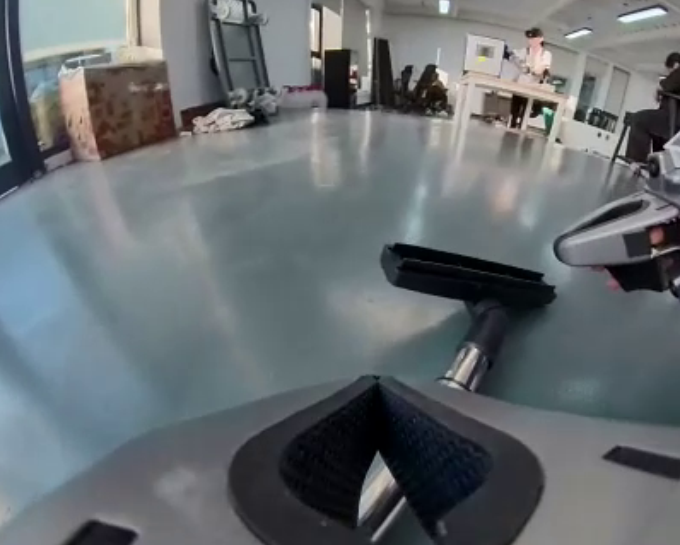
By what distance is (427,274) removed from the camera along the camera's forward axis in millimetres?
233

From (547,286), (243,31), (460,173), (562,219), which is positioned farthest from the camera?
(243,31)

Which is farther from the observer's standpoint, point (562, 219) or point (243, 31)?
point (243, 31)

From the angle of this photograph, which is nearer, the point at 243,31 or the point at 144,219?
the point at 144,219

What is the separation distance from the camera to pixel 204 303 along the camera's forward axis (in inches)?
12.64

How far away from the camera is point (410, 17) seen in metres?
4.685

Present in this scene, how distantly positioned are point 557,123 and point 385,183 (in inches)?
99.94

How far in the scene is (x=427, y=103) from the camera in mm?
4655

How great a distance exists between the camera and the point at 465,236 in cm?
43.2

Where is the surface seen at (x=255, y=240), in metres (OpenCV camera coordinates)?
(-0.144, -0.054, 0.434)

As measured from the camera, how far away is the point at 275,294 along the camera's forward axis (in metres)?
0.333

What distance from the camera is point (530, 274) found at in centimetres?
29.1

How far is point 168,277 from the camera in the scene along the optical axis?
36.0 centimetres

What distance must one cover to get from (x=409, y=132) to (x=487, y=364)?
147.3 centimetres

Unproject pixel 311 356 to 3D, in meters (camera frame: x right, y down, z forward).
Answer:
(-0.030, 0.086, 0.264)

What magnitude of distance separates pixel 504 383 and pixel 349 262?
255 mm

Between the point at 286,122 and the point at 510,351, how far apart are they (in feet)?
6.215
